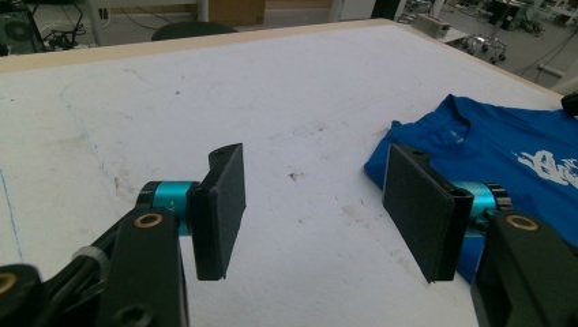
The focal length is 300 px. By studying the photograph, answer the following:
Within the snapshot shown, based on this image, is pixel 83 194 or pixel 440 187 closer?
pixel 440 187

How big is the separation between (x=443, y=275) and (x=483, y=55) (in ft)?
10.71

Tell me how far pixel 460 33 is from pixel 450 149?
3168 millimetres

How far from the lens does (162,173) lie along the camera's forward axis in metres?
0.22

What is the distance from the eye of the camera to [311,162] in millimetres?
256

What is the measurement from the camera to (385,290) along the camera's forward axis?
18.0cm

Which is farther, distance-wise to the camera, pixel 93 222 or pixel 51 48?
pixel 51 48

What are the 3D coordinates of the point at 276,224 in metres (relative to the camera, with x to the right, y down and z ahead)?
(-0.009, 0.042, 0.203)

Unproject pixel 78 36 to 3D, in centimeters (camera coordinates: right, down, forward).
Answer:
(-107.2, -64.9, 149.2)

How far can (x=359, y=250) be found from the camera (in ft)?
0.65

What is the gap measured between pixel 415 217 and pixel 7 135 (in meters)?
0.29

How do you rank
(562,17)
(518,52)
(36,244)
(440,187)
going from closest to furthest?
(440,187)
(36,244)
(518,52)
(562,17)

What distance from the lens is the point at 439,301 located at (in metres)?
0.18

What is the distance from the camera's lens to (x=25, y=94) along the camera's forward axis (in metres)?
0.26

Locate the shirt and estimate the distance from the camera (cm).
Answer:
(517, 136), 34.8 cm

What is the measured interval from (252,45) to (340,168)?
0.836ft

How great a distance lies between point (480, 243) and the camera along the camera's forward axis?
212mm

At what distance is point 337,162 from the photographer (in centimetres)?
26.2
